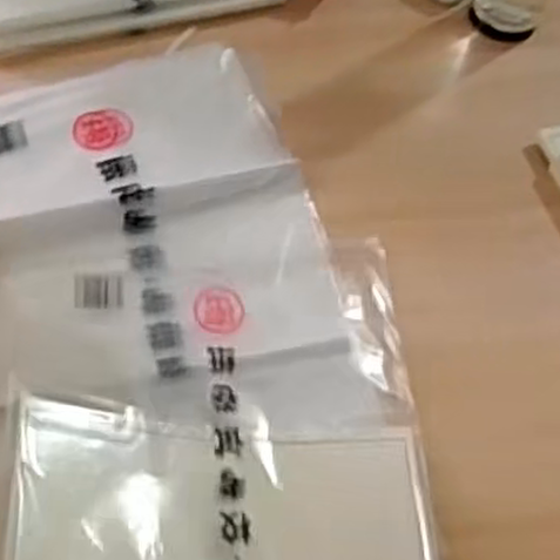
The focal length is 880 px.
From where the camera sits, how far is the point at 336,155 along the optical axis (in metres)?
0.755

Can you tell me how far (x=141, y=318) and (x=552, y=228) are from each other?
0.331m

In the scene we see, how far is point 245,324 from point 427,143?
24.7 cm

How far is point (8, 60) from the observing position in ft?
2.435

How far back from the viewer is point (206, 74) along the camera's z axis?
753mm

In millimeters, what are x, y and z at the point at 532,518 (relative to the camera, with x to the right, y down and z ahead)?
(179, 171, 654)

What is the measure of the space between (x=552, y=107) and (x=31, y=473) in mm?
539

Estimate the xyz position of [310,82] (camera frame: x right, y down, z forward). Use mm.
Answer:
(25, -172, 770)

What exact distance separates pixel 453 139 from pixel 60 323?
371mm

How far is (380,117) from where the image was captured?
772 millimetres

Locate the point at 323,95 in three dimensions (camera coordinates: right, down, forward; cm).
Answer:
(3.6, -16.0, 76.8)

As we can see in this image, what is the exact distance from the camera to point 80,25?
2.480 ft

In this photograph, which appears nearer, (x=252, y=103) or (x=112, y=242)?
(x=112, y=242)

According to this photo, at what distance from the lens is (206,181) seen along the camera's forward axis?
2.228 ft

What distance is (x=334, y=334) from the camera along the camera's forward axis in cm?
63.7

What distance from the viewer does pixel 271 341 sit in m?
0.629

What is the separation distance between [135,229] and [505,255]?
292 mm

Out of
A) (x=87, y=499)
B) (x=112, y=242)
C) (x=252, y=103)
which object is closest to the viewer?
(x=87, y=499)

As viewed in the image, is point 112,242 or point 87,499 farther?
point 112,242

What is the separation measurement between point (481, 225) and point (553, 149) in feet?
0.294

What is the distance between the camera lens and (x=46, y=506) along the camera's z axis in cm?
49.7

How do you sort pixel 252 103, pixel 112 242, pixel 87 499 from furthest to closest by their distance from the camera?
pixel 252 103, pixel 112 242, pixel 87 499
